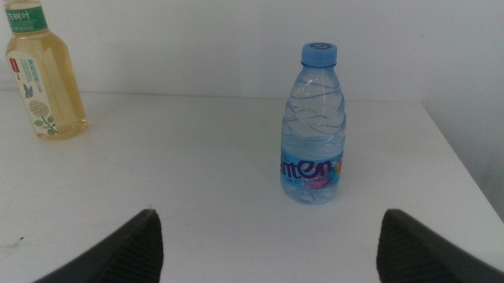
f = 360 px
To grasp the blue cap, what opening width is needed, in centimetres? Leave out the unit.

3.0

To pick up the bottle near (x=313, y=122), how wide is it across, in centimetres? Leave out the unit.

6.1

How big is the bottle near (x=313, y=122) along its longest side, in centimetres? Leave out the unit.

16.3

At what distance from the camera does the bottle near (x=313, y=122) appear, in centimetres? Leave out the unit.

33.7

